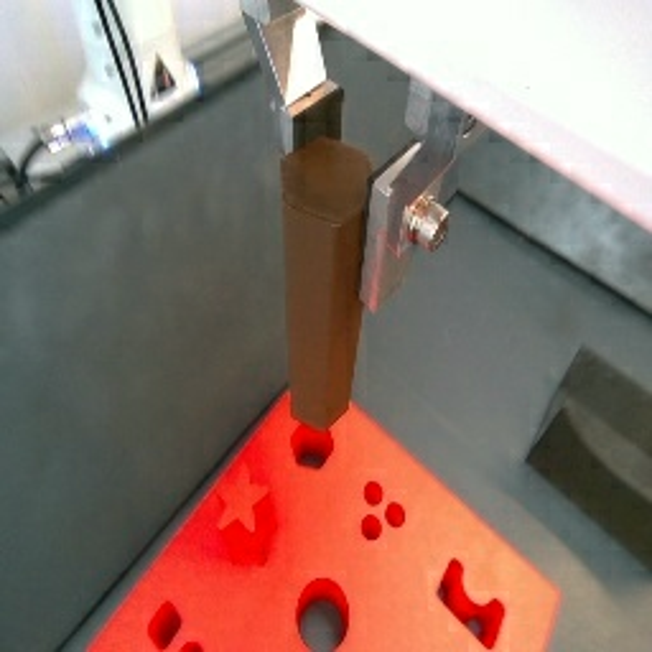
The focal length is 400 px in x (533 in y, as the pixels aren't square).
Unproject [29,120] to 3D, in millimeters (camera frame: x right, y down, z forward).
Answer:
(-526, -284, 719)

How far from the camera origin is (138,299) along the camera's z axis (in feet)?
1.071

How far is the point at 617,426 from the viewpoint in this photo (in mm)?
383

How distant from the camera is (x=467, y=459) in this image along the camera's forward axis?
0.376 metres

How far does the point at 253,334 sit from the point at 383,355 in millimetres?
142

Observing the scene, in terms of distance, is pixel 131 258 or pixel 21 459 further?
pixel 131 258

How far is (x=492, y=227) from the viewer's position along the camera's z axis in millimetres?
536

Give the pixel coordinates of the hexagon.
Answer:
[322,289]

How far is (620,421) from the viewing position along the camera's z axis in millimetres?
382

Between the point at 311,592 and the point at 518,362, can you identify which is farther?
the point at 518,362

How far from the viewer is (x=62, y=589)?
0.295 m

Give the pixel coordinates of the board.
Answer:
(243, 584)

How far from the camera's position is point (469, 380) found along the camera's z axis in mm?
418

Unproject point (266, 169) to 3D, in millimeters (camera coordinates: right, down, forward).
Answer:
(-51, -118, 393)

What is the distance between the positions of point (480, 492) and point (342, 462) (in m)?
0.138

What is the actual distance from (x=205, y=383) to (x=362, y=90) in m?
0.306

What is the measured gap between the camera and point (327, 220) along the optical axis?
119mm

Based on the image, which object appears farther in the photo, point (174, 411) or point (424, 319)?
point (424, 319)

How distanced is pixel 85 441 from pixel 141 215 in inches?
5.57
